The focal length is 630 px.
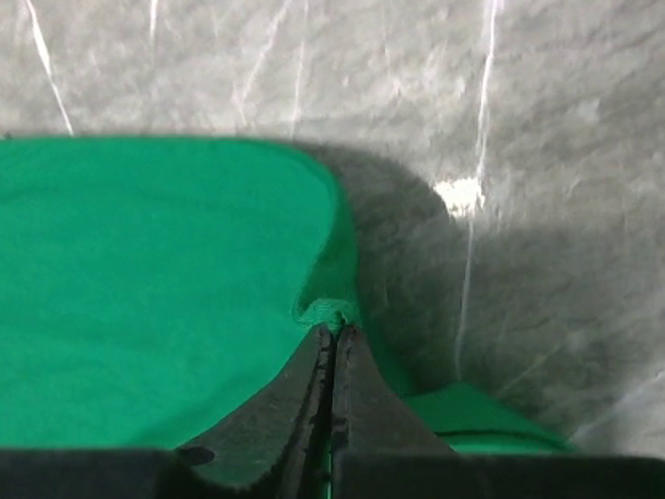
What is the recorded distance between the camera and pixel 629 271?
209mm

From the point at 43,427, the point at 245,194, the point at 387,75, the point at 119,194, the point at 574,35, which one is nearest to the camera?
the point at 574,35

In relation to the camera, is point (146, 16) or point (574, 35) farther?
point (146, 16)

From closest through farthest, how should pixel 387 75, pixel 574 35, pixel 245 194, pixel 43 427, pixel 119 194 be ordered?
pixel 574 35 < pixel 387 75 < pixel 245 194 < pixel 119 194 < pixel 43 427

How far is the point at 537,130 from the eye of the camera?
21.6cm

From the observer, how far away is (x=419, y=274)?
0.241 metres

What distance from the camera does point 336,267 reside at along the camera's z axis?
0.797ft

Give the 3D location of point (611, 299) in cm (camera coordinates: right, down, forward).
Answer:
(9.7, 1.7, 21.3)

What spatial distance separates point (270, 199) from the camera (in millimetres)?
261

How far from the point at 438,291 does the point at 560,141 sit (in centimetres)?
7.0

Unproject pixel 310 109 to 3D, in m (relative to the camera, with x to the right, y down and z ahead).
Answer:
(-0.008, -0.055, 0.251)

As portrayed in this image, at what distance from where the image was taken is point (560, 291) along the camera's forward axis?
0.721 feet

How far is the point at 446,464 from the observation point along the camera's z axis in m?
0.033

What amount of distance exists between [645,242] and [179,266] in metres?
0.191

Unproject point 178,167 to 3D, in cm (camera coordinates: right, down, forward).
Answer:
(-6.7, -3.6, 27.8)

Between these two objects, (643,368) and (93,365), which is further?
(93,365)

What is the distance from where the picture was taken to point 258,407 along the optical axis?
0.310ft

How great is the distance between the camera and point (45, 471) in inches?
1.33

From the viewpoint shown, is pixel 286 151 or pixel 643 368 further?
pixel 286 151

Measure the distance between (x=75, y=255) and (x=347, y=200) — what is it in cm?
14.3

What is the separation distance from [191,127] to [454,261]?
0.129 metres

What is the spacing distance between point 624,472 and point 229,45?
0.256m

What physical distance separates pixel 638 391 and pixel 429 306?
0.080 m
